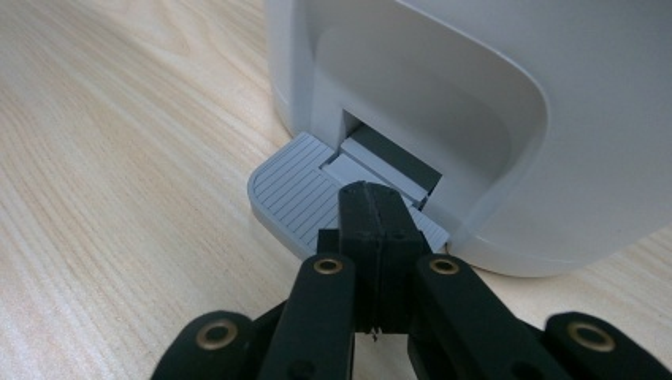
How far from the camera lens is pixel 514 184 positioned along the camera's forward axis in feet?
0.283

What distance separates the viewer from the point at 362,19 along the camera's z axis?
85mm

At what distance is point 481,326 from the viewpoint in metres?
0.053

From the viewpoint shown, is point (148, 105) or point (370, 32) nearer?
point (370, 32)

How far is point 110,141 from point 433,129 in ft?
0.423

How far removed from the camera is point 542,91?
2.64 inches

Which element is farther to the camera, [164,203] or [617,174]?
[164,203]

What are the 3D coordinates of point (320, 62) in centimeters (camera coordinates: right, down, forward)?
(-0.5, -4.0, 10.9)

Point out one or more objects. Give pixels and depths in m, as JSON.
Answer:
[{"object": "grey pedal", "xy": [289, 190], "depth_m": 0.123}]

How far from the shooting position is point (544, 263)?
11.1cm

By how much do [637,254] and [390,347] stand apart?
11.4cm

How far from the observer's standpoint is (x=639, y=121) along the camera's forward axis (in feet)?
0.206

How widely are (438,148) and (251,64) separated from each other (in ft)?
0.413

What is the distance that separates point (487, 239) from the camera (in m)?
0.107

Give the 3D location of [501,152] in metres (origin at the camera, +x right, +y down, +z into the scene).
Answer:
(0.041, -0.009, 0.084)

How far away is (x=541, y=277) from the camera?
12.7cm

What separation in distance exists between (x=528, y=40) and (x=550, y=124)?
0.061 feet

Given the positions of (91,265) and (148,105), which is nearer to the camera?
(91,265)
